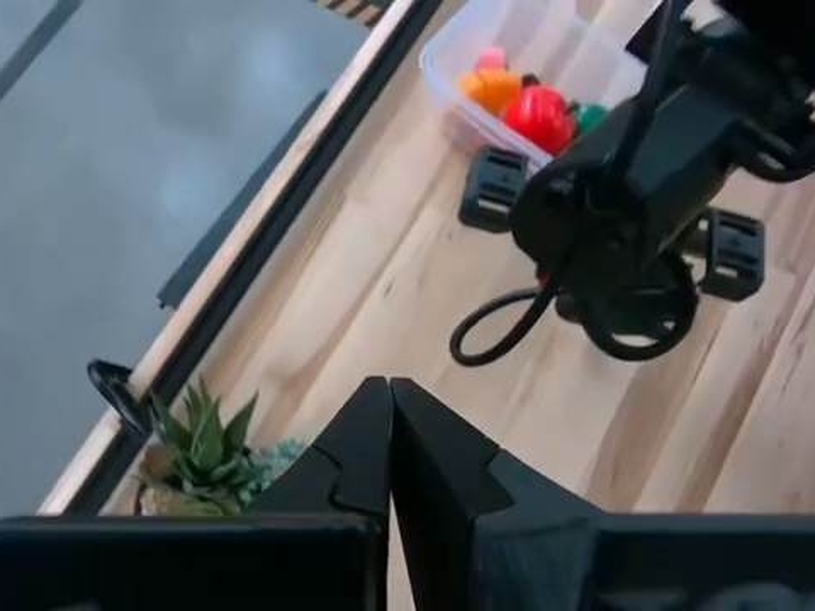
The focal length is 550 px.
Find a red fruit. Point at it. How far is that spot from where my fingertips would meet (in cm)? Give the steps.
Where the fingertips would meet: at (397, 406), depth: about 11.0 cm
Red fruit: at (537, 117), depth: about 45.0 cm
Ahead = object depth - fingertip depth = 45.0 - 11.0 = 34.0 cm
Right of the fingertips: about 14.7 cm
Down from the fingertips: about -17.7 cm
Distance = sqrt(ahead^2 + right^2 + down^2) = sqrt(34.0^2 + 14.7^2 + (-17.7)^2) = 41.1 cm
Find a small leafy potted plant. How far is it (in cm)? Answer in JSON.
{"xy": [204, 476], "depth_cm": 36.9}
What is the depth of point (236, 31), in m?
1.68
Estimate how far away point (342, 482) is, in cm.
6.4
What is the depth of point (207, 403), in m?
0.37
